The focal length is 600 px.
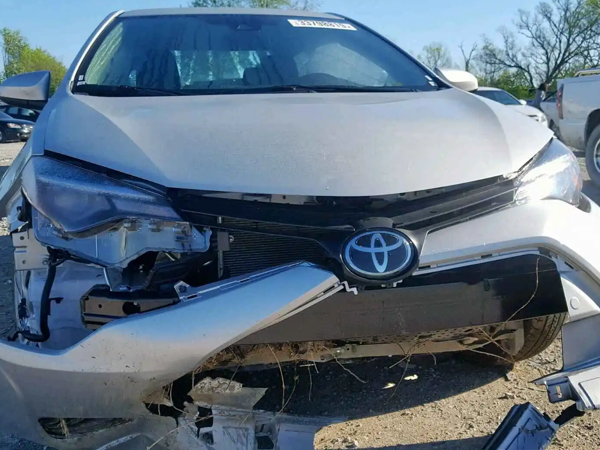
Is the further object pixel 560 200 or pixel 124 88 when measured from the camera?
pixel 124 88

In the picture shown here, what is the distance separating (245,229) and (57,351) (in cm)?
60

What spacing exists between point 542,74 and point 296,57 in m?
51.3

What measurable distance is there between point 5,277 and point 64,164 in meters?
2.85

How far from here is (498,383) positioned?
2636 millimetres

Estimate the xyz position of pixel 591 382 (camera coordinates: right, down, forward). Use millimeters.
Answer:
(837, 454, 1729)

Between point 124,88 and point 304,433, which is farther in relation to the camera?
point 124,88

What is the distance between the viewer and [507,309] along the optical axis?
178 cm

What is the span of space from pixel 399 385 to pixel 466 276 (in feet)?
3.47

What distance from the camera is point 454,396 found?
2525mm

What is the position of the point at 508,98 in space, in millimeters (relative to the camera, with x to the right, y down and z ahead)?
(4205, -2552, 12172)

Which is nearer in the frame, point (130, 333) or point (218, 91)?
point (130, 333)

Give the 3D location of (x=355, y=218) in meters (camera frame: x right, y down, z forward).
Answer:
(0.15, -0.02, 1.70)

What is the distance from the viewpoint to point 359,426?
2.30 meters

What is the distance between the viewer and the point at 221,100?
2.29 m

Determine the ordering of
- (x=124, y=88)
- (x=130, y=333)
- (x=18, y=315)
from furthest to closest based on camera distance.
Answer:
1. (x=124, y=88)
2. (x=18, y=315)
3. (x=130, y=333)

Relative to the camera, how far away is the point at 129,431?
1823mm

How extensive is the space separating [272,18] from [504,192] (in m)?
1.90

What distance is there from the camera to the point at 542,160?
200 cm

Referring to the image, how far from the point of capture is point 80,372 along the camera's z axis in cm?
158

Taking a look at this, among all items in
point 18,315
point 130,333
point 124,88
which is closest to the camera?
point 130,333

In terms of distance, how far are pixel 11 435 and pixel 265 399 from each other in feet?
3.07

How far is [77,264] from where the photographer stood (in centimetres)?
178
